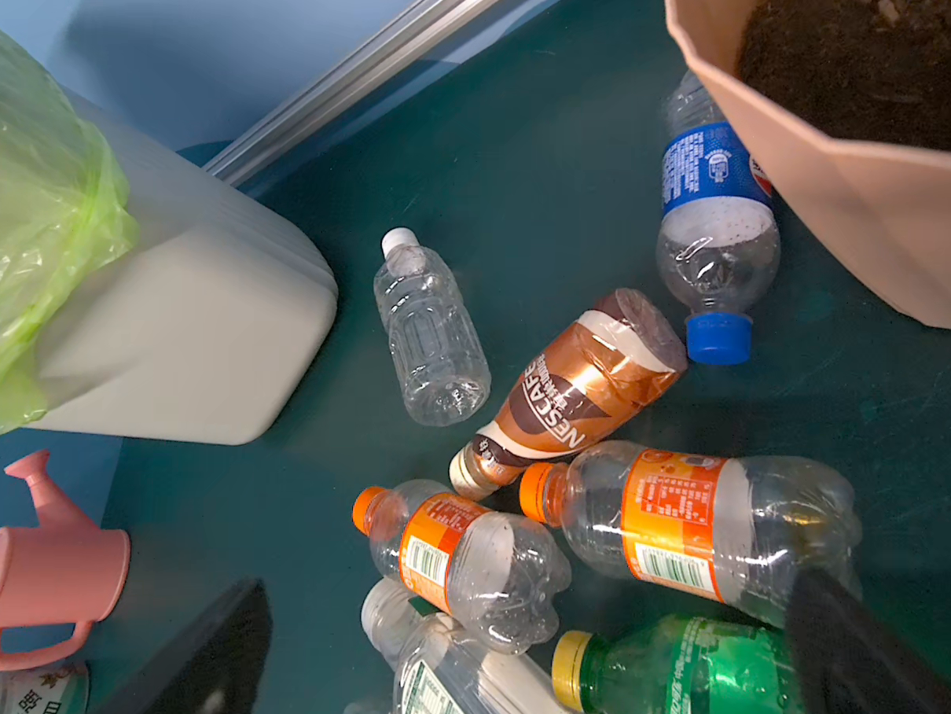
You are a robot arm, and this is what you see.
After rotating the image 180 degrees, would the green bottle at <691, 685> be shown lower than the white cap at <398, 236>?

No.

Always grabbing the rightmost remaining item in view, which of the green bottle at <691, 685> or the white cap at <398, 236> gets picked second?

The white cap.

Viewing this photo on a small screen that starts at the top and scrolls down, which of the white cap at <398, 236> or the green bottle at <691, 685> comes into view first?

The white cap.

In the camera view, which side of the green bottle at <691, 685>, right or left, faces away from the gripper?

Right.

First claim: the white cap at <398, 236> is nearer the camera than the green bottle at <691, 685>. Second claim: the green bottle at <691, 685> is nearer the camera than the white cap at <398, 236>. Which is false, the second claim or the first claim?

The first claim.

If the camera's view of one object were obstructed by the other after lining them up, which would be doing the obstructing, the green bottle at <691, 685> or the white cap at <398, 236>?

The green bottle.

